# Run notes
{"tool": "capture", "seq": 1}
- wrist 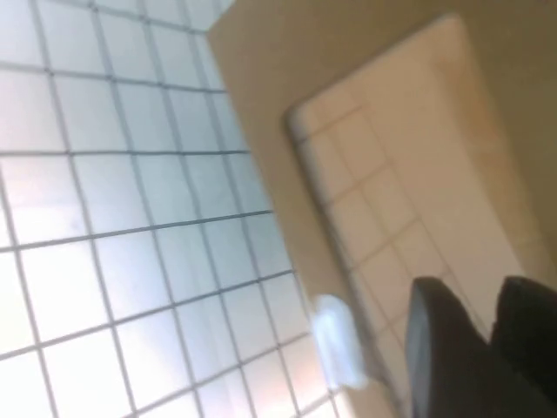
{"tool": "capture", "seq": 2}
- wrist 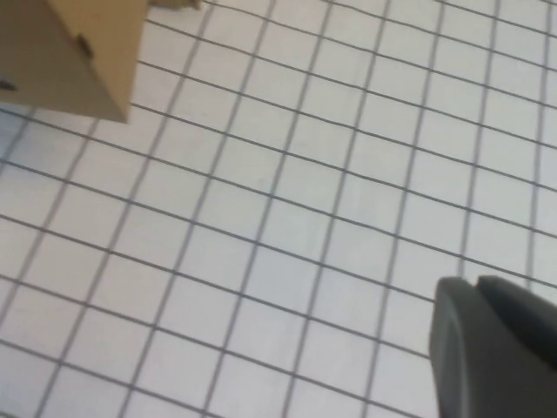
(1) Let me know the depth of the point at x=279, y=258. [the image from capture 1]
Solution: about 40.8 centimetres
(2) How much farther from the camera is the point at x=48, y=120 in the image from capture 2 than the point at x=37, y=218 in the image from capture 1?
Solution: 13.8 centimetres
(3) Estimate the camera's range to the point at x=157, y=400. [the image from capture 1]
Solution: about 29.4 centimetres
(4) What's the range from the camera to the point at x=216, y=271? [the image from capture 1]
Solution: about 35.6 centimetres
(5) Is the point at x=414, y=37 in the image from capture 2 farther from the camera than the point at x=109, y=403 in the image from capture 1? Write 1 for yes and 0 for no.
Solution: 1
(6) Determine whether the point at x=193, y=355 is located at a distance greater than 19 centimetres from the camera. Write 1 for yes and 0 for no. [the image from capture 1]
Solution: 1
